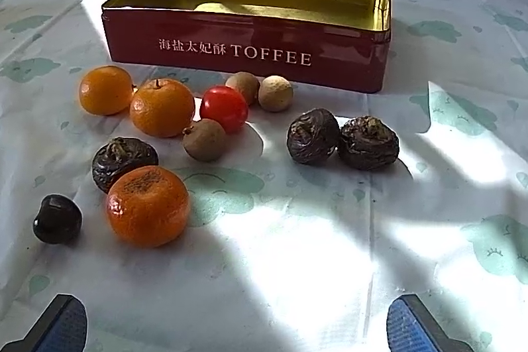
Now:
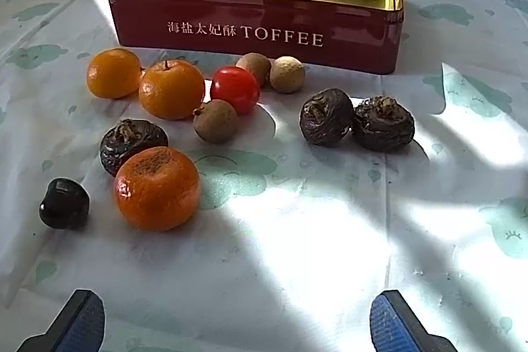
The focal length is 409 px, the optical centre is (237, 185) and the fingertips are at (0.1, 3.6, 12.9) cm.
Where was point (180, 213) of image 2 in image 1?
[170, 230]
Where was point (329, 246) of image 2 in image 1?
[314, 264]
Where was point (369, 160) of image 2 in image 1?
[354, 179]
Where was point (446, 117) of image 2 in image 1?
[430, 136]
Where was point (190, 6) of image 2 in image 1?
[181, 24]
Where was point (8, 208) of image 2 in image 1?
[2, 222]
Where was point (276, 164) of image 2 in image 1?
[263, 183]
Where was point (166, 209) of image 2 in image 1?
[157, 227]
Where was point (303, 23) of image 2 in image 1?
[292, 41]
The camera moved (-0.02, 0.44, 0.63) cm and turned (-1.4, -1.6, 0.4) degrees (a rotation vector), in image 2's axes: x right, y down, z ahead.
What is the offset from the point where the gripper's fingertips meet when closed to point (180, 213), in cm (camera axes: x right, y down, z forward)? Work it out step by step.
Same point in image 1: (170, 230)
Lens distortion: small
Without the rotation = (170, 230) rotated by (1.4, 1.6, -0.4) degrees = (182, 220)
Disparity in y = 220 − 213 = 7 px, too small to triangulate
Depth ≈ 19.1 cm
Right of the camera = (x − centre x) × depth / focal length = (180 − 237) × 19.1 / 409 = -2.7 cm
Down from the camera = (y − centre y) × depth / focal length = (213 − 185) × 19.1 / 409 = 1.3 cm
From the fingertips = (right, down, depth) − fingertips = (-2.7, 1.3, 19.1) − (0.1, 3.6, 12.9) = (-2.8, -2.3, 6.2) cm
Between the fingers? no
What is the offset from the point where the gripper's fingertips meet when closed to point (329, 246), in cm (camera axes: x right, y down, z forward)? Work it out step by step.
Same point in image 1: (314, 264)
Lens distortion: small
Without the rotation = (314, 264) rotated by (1.4, 1.6, -0.4) degrees = (326, 254)
Disparity in y = 254 − 246 = 8 px, too small to triangulate
Depth ≈ 18.9 cm
Right of the camera = (x − centre x) × depth / focal length = (329 − 237) × 18.9 / 409 = 4.3 cm
Down from the camera = (y − centre y) × depth / focal length = (246 − 185) × 18.9 / 409 = 2.8 cm
From the fingertips = (right, down, depth) − fingertips = (4.3, 2.8, 18.9) − (0.1, 3.6, 12.9) = (4.2, -0.8, 6.0) cm
Between the fingers? no
